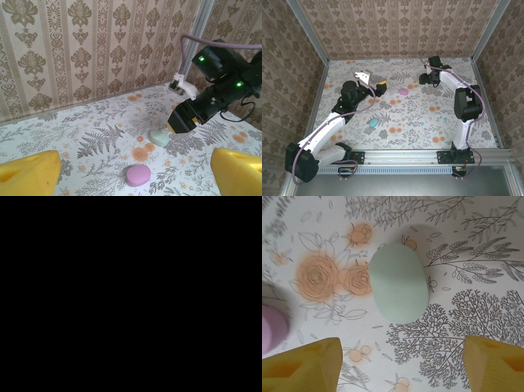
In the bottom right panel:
(1) I'm about to grab the mint case @ x=398, y=282. How wide is it?
1) 7.6 cm 2) 4.0 cm 3) 14.6 cm 4) 2.1 cm
Solution: 2) 4.0 cm
